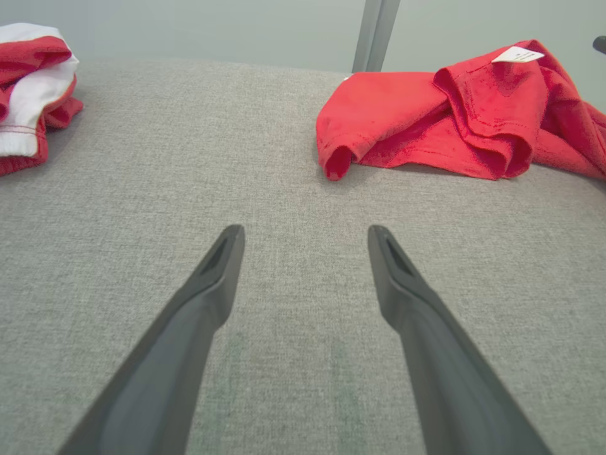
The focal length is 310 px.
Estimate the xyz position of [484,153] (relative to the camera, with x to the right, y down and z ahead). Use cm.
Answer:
(14.2, -5.8, 23.9)

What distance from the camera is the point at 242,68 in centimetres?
35.6

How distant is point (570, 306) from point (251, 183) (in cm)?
20.4

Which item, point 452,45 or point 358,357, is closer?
point 358,357

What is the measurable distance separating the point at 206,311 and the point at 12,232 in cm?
16.6

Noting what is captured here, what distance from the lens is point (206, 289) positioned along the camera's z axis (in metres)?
0.077

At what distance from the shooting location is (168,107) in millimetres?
264

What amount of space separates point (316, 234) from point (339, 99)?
4.31 inches

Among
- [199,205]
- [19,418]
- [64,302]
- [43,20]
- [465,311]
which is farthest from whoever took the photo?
[43,20]

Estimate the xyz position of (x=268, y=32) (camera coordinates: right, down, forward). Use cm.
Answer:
(-7.1, -40.5, 61.8)

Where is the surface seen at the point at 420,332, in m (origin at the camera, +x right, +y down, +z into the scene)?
(0.027, 0.024, 0.071)

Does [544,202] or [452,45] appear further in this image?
[452,45]

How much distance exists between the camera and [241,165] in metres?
0.218

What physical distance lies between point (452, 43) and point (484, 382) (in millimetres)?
797

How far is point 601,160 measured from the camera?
0.242 m

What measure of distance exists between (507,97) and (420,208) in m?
0.129

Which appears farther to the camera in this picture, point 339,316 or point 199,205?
point 199,205

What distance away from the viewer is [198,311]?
7.3 cm

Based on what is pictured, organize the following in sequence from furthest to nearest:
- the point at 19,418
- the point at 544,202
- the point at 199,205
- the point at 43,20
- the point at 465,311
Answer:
the point at 43,20, the point at 544,202, the point at 199,205, the point at 465,311, the point at 19,418

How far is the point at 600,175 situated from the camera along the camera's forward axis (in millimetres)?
252

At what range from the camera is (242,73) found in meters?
0.341

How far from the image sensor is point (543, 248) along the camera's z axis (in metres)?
0.197

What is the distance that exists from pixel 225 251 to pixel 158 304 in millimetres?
80
